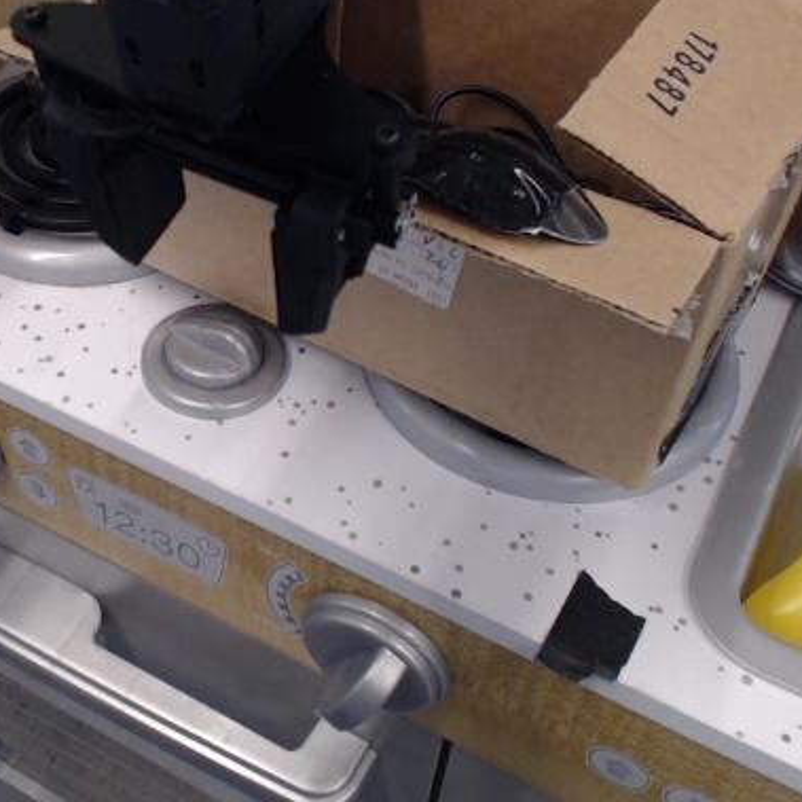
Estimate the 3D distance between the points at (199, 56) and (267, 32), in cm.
1.9
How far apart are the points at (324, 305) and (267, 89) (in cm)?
5.4
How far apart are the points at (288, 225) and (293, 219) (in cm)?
0.3
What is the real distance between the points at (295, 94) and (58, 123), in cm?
6.0
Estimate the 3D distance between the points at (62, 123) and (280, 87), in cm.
5.5
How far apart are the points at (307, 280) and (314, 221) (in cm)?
2.2
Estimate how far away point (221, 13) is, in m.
0.247
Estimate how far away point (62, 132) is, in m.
0.300
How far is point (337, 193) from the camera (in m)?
0.274
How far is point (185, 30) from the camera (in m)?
0.253
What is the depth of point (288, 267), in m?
0.292
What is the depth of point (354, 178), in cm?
27.5
